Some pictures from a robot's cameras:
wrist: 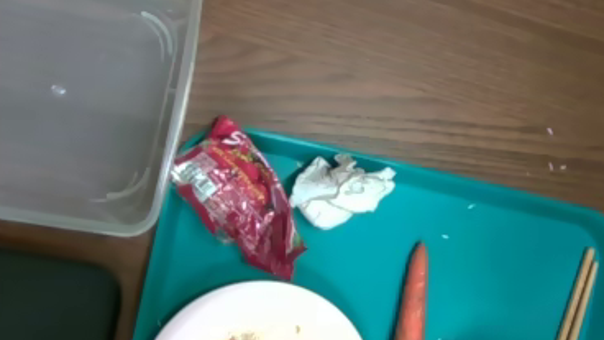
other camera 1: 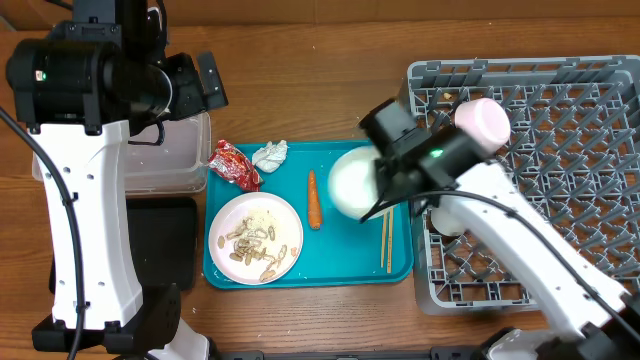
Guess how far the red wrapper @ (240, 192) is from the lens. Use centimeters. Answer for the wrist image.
41.2
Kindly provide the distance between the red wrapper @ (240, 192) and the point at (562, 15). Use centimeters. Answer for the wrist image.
34.1
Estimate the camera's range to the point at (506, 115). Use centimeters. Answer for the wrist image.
48.1
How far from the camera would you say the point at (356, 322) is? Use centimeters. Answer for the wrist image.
44.3
